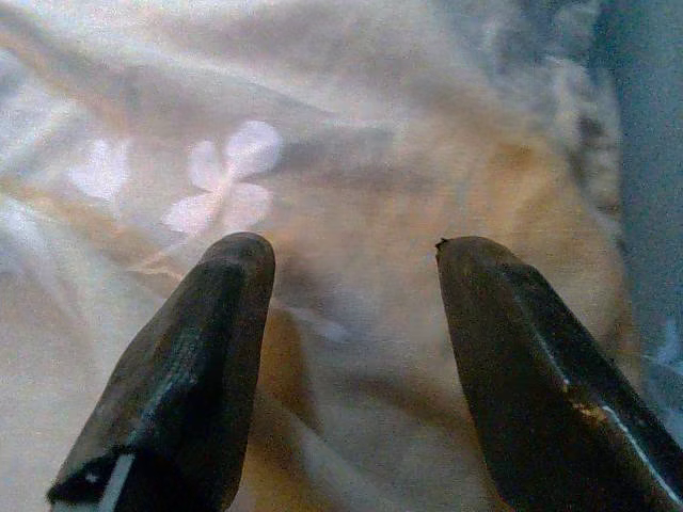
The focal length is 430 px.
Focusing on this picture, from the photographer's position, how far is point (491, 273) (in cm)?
7.8

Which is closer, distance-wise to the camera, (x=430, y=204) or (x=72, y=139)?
(x=430, y=204)

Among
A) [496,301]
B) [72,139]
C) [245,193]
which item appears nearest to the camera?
[496,301]

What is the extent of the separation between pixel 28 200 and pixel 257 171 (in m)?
0.07

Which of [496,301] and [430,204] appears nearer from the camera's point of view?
[496,301]

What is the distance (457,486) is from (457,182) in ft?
0.24

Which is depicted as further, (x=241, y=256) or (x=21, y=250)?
(x=21, y=250)

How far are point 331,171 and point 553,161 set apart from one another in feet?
0.20

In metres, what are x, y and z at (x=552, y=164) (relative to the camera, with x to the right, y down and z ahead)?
(0.057, -0.024, 0.115)

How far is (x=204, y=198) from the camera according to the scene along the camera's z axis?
119mm

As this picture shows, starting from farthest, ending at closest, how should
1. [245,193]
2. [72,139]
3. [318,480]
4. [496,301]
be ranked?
1. [72,139]
2. [245,193]
3. [318,480]
4. [496,301]

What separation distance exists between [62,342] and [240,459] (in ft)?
0.23

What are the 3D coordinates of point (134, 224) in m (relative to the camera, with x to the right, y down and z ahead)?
(-0.058, -0.008, 0.120)

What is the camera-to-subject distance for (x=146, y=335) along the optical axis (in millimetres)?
64

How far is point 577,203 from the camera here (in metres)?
0.11

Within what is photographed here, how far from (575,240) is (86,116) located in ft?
0.50

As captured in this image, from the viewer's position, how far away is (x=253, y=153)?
4.80 inches

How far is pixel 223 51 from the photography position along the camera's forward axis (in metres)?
0.14

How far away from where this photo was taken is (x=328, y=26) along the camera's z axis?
0.13m

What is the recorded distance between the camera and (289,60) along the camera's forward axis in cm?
13.1

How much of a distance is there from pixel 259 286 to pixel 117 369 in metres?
0.04

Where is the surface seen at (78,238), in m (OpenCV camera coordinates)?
(-0.075, -0.004, 0.122)

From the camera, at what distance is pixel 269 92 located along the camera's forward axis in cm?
12.8
